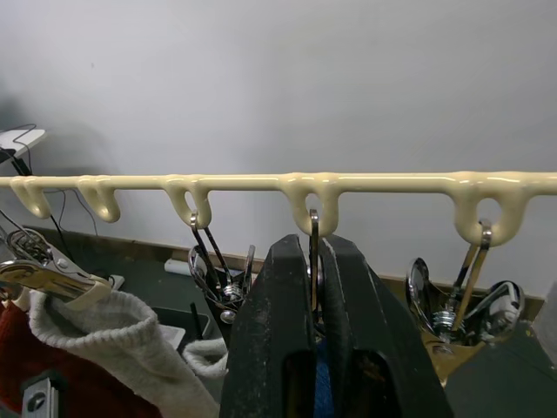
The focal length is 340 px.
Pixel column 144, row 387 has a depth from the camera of 24.8 cm.
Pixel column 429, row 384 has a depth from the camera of 5.8 cm.
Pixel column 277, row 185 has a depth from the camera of 11.3 cm.
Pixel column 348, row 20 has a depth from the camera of 65.5 cm.
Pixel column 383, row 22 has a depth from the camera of 64.1 cm.
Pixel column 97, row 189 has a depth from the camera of 14.0 cm.
